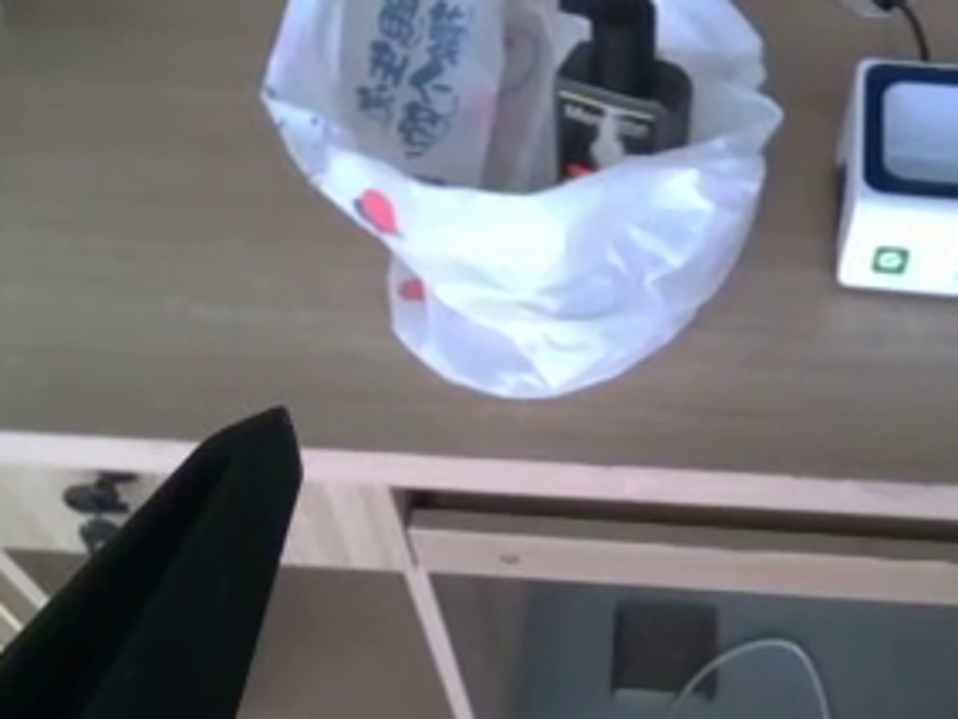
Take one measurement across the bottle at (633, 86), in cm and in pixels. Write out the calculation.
Physical size ~ 6.3 cm
Opposite edges: (558, 86), (689, 86)
Size in the image = 689 - 558 = 131 px
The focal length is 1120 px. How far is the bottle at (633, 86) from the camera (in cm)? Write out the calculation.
Distance from the camera = focal length * physical size / size in the image = 1120 * 6.3 / 131 = 53.9 cm
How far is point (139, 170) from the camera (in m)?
0.644
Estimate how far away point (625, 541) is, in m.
0.609
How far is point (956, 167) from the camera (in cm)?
56.7
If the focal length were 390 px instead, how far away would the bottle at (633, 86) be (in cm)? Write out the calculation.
Distance from the camera = focal length * physical size / size in the image = 390 * 6.3 / 131 = 18.8 cm
